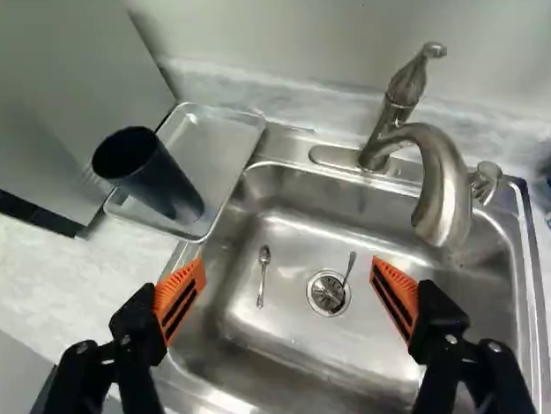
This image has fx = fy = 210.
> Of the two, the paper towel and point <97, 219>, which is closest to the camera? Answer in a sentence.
No paper towel in view, so I can't say.
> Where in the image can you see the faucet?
<441, 192>
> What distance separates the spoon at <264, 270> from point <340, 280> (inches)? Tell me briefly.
Approximately 8 inches.
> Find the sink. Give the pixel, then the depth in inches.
<365, 232>, 22 inches
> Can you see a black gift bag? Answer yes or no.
no
